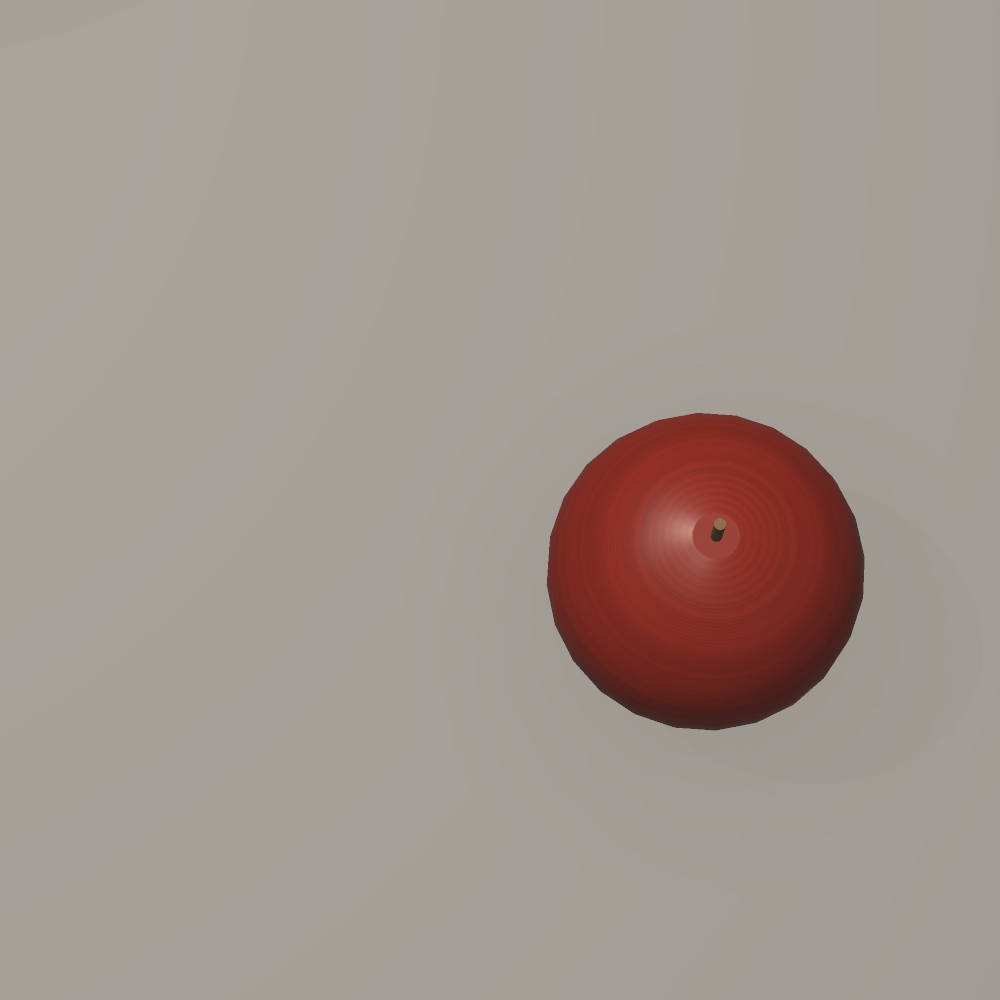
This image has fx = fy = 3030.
The spot at x=741, y=362 is at a depth of 71.0 cm.
The spot at x=761, y=602 is at a depth of 63.3 cm.
The spot at x=744, y=83 is at a depth of 72.8 cm.
The spot at x=721, y=481 is at a depth of 63.8 cm.
The spot at x=570, y=539 is at a depth of 64.9 cm.
